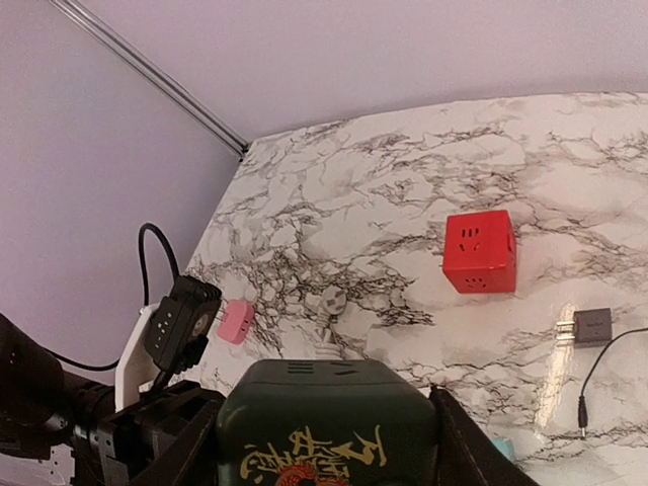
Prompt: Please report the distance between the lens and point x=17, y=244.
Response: Roughly 51.4 centimetres

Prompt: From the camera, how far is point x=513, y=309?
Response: Roughly 28.7 centimetres

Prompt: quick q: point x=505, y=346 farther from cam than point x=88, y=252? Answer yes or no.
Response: No

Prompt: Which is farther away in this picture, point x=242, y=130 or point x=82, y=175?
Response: Point x=242, y=130

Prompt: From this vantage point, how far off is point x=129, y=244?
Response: Roughly 69.6 centimetres

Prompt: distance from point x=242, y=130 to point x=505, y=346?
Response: Roughly 74.1 centimetres

